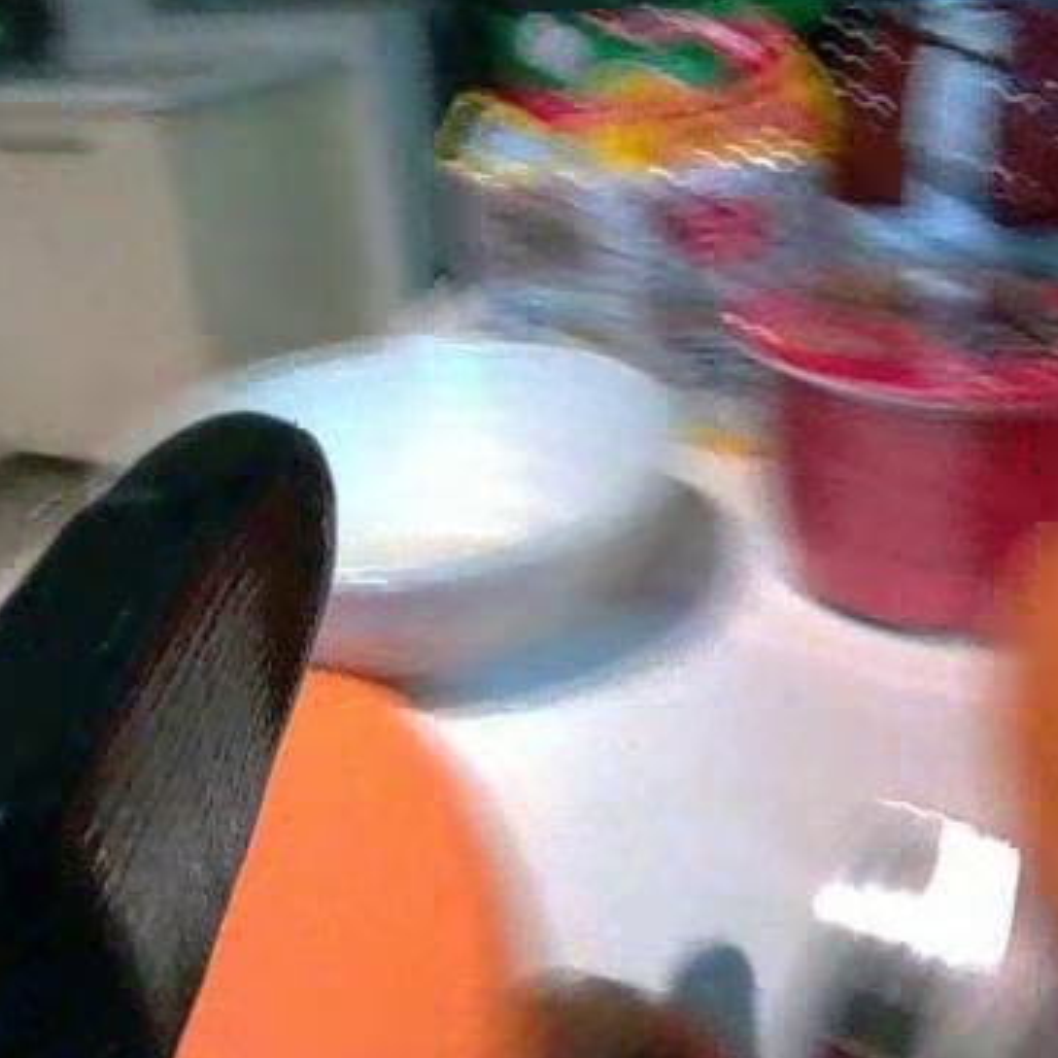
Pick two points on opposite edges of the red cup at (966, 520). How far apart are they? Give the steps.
Real size ≈ 7.9 cm
Endpoints: (963, 350), (969, 632)
Size in the image = √((969 − 963)² + (632 − 350)²) = 282 px
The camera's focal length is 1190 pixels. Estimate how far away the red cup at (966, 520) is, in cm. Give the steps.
Depth = focal length × real size / size in the image = 1190 × 7.9 / 282 = 33.3 cm
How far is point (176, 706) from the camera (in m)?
0.07
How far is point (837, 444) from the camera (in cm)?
33.0
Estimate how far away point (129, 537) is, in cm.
7.2
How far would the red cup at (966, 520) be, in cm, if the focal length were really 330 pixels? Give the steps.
Depth = focal length × real size / size in the image = 330 × 7.9 / 282 = 9.2 cm
